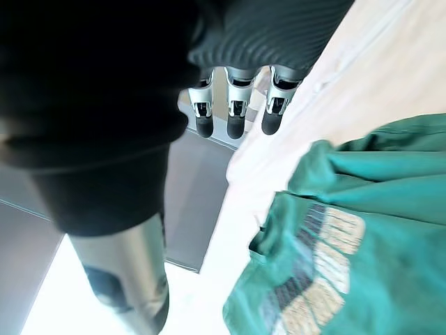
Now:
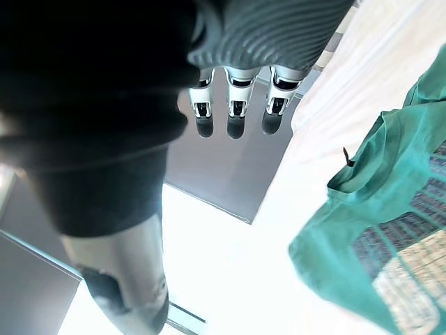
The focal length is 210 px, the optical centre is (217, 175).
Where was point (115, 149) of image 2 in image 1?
on the gripper
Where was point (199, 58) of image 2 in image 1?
on the gripper
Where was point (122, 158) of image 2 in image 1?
on the gripper
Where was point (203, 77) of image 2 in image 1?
on the gripper
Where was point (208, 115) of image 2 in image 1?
on the gripper
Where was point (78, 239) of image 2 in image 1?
on the gripper
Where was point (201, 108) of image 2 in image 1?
on the gripper
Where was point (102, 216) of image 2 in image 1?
on the gripper
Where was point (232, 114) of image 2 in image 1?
on the gripper
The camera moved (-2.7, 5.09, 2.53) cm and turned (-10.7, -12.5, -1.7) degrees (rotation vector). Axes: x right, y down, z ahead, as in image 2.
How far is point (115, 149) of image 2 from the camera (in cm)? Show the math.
Same point in image 1: it moves with the camera, so can't triangulate
Depth ≈ 4.8 cm
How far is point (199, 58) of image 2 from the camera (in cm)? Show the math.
Same point in image 1: it moves with the camera, so can't triangulate
Depth ≈ 6.6 cm
